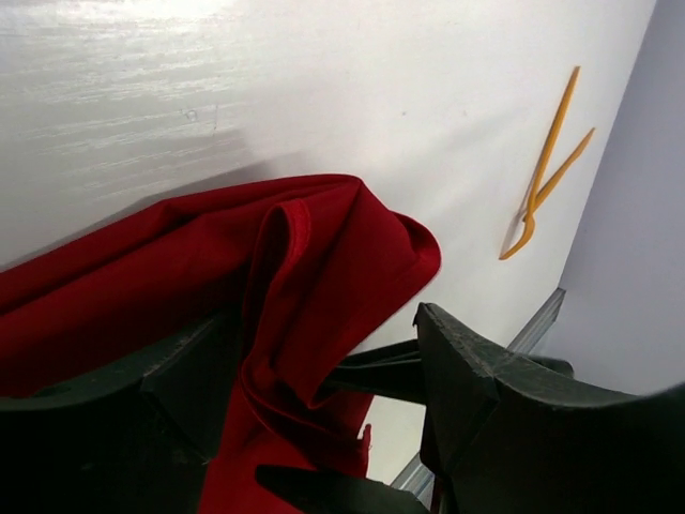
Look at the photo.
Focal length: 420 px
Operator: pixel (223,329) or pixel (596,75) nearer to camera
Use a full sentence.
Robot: Of pixel (223,329) and pixel (596,75), the one in front from the camera's view is pixel (223,329).
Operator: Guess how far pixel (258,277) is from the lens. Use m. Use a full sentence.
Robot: The range from the camera to pixel (258,277) is 0.143 m.
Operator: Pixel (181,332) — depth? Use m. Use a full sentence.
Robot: The distance from the camera to pixel (181,332) is 0.111 m.
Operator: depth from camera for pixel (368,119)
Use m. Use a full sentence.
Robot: The depth of pixel (368,119) is 0.182 m.
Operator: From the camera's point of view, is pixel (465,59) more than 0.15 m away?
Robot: Yes
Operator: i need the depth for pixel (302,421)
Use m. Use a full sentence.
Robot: The distance between the camera and pixel (302,421) comes out to 0.183 m.
